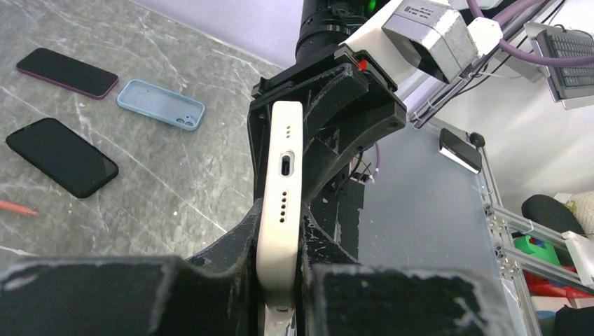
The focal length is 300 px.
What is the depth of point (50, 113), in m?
0.507
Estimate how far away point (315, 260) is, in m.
0.078
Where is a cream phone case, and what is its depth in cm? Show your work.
Location: (281, 210)
Edge pixels: (263, 203), (300, 205)
Size in the image = √((300 − 263)² + (205 − 203)²) = 37 px
Actual size ≈ 1.1 cm
Distance from the camera = focal length × actual size ÷ size in the image = 300 × 1.1 ÷ 37 = 8.9 cm
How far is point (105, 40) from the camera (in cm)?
63.7
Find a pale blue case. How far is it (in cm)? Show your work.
Location: (143, 98)
Edge pixels: (122, 90), (201, 118)
Size in the image = √((201 − 122)² + (118 − 90)²) = 84 px
Actual size ≈ 15.7 cm
Distance from the camera = focal length × actual size ÷ size in the image = 300 × 15.7 ÷ 84 = 56.1 cm
